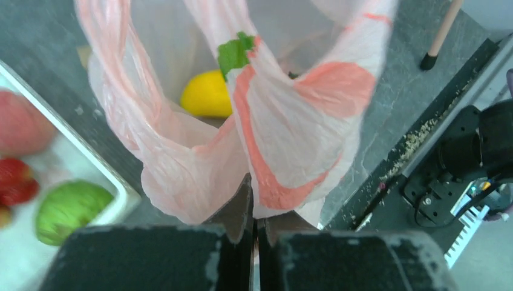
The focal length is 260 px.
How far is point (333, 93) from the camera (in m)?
0.08
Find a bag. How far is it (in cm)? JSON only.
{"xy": [285, 139], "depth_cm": 8.4}
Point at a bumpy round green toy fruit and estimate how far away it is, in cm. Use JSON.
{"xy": [77, 199], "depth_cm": 26.6}
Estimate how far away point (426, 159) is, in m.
0.39
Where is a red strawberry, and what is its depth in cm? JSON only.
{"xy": [15, 170], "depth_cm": 27.5}
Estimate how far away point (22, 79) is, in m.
0.36
